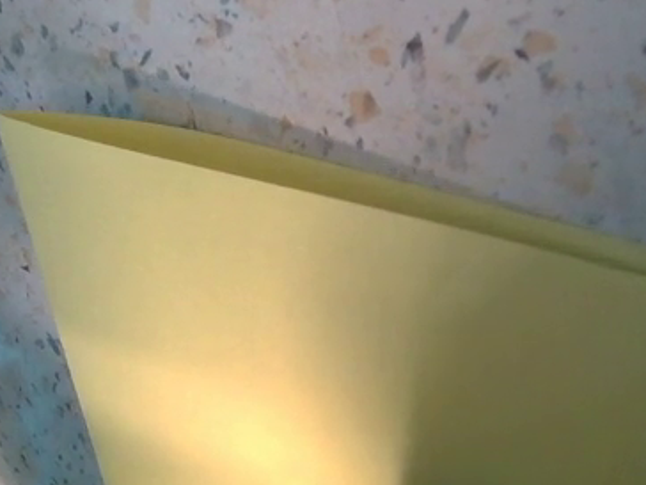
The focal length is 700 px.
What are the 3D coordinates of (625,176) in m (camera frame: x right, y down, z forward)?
(0.026, -0.006, 0.058)

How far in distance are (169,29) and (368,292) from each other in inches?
1.68

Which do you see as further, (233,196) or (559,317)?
(233,196)

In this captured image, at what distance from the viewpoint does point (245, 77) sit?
0.282 ft

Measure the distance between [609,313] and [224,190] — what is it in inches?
1.91

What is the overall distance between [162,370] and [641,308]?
7.7 cm

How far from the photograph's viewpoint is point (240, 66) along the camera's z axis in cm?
8.6

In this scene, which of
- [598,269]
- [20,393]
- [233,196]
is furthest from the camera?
[20,393]

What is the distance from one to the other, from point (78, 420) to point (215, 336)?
0.214ft

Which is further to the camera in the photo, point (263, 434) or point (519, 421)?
point (263, 434)

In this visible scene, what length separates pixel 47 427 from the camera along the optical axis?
0.162 meters

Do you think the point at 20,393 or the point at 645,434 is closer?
the point at 645,434

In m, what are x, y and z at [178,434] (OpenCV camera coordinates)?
(-0.024, 0.032, 0.116)

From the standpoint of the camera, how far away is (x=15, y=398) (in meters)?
0.169

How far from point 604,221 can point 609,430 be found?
21 mm

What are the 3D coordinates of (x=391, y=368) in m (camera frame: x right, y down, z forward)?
(0.008, 0.015, 0.081)

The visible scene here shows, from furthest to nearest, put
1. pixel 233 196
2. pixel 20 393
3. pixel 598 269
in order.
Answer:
pixel 20 393 > pixel 233 196 > pixel 598 269

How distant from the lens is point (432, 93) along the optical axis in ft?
0.227

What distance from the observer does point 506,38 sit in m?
0.062

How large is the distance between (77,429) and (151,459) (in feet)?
0.111

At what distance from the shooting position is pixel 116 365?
121mm

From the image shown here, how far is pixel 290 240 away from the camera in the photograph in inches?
3.31

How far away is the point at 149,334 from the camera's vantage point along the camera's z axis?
0.111 m
